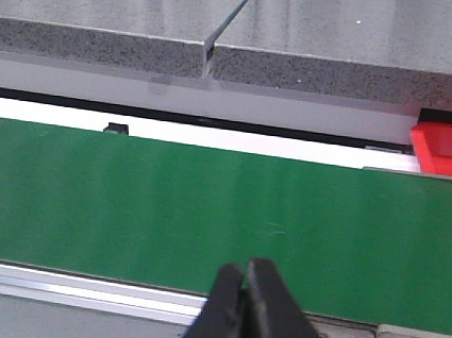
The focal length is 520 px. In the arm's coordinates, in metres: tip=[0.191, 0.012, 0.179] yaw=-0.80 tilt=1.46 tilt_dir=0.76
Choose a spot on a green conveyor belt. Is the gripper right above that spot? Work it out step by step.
Green conveyor belt: at (375, 247)
Where the gripper would land: below the image
Gap right in the image ≈ 0.078 m
Gap up in the image ≈ 0.155 m
Image right, in the arm's axes = (cos(yaw), sin(yaw)) = (cos(-0.80), sin(-0.80)) = (0.697, -0.717)
Image up, in the arm's axes = (-sin(yaw), cos(yaw)) = (0.717, 0.697)
Move = gap right · image right + gap up · image up = 0.078 · (0.697, -0.717) + 0.155 · (0.717, 0.697) = (0.166, 0.052) m
Goal = tip + move = (0.191, 0.012) + (0.166, 0.052) = (0.357, 0.064) m
Distance to move = √(0.166² + 0.052²) = 0.174 m
Lined up (within 0.02 m)? 0.174 ≥ 0.02, so no
